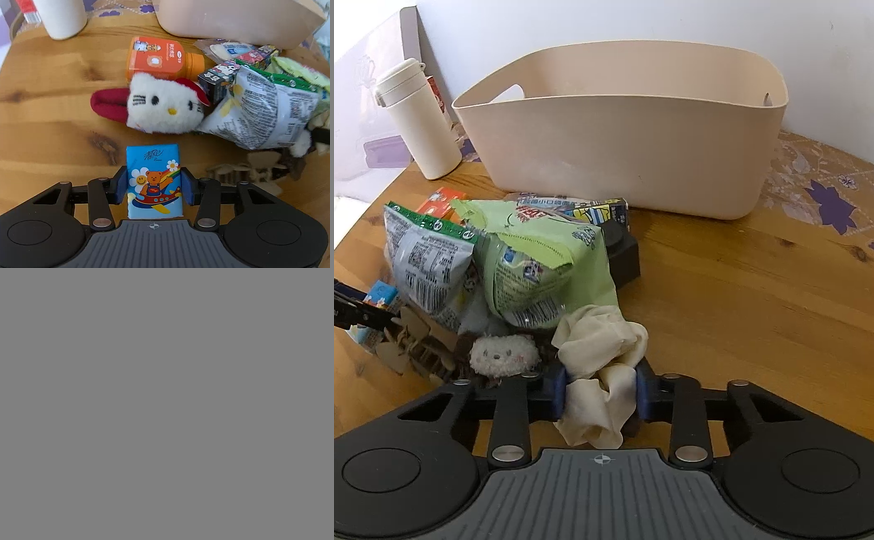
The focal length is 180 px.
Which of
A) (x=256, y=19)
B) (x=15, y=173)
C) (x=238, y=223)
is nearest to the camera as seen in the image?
(x=238, y=223)

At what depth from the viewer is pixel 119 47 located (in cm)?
18.9

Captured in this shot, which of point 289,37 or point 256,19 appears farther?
point 289,37

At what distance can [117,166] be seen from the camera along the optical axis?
154mm

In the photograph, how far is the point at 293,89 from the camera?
0.108 meters

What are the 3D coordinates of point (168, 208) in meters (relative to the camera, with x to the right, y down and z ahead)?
(0.003, 0.054, 0.121)

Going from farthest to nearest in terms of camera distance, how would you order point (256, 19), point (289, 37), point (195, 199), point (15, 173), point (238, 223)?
point (289, 37) → point (256, 19) → point (15, 173) → point (195, 199) → point (238, 223)

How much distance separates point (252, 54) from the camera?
177mm

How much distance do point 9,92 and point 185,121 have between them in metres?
0.213

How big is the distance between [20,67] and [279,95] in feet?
0.926

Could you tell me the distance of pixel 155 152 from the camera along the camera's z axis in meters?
0.130

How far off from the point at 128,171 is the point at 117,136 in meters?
0.047

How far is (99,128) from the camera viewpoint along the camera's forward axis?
16.1 cm

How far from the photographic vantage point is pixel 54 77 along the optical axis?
16.7 centimetres

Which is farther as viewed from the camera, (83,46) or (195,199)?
(83,46)

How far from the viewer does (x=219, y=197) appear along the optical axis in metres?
0.081

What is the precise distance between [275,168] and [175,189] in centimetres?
11.0

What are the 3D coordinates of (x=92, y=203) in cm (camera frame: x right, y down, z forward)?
(-3.3, 3.3, 7.3)

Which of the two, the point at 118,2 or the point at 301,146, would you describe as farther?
the point at 118,2

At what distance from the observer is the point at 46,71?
0.548 ft

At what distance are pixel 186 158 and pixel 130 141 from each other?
0.055 m

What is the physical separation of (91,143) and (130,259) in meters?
0.129

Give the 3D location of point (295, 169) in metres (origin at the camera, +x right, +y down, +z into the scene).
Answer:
(0.143, 0.038, 0.152)
